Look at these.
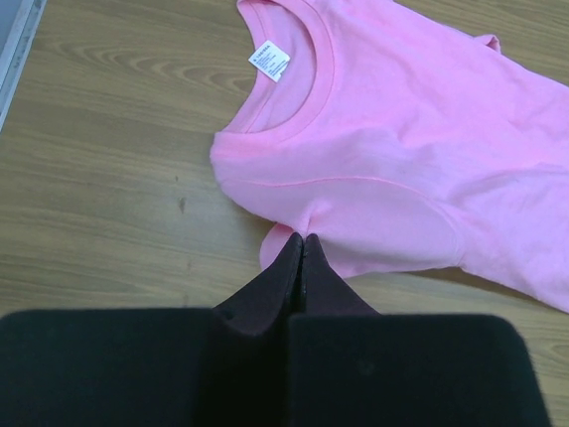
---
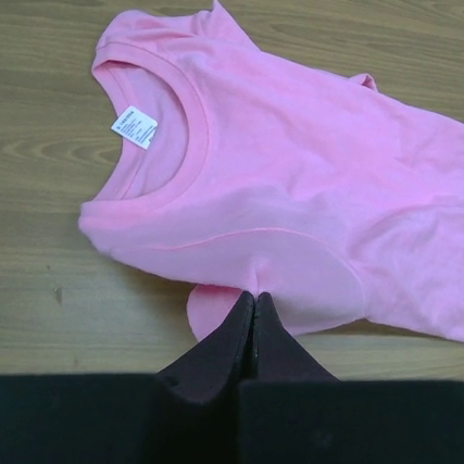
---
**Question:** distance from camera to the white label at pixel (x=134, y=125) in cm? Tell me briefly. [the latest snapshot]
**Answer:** 39.9 cm.

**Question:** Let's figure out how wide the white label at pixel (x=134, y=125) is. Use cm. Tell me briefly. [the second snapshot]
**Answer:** That'd be about 3.7 cm.

